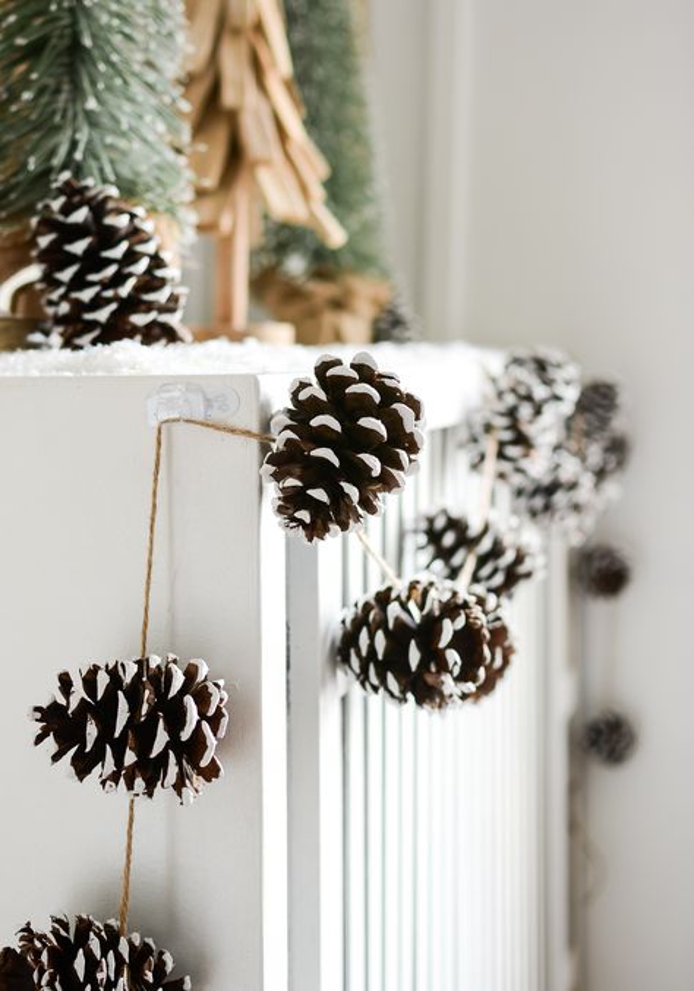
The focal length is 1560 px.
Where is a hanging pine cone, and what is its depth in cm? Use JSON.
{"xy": [139, 725], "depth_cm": 53.0}
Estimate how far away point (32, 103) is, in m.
0.673
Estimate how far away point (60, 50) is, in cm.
67.2
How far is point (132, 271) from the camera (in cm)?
64.1
